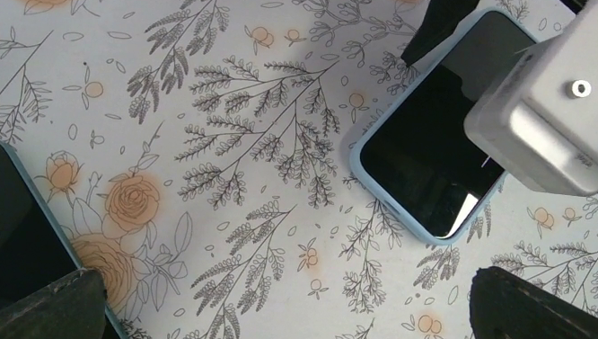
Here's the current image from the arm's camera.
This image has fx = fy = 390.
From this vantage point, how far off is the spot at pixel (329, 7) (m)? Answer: 0.241
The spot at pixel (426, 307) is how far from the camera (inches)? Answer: 8.7
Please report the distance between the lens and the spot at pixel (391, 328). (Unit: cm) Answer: 21.4
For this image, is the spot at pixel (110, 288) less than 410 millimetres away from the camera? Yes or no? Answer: Yes.
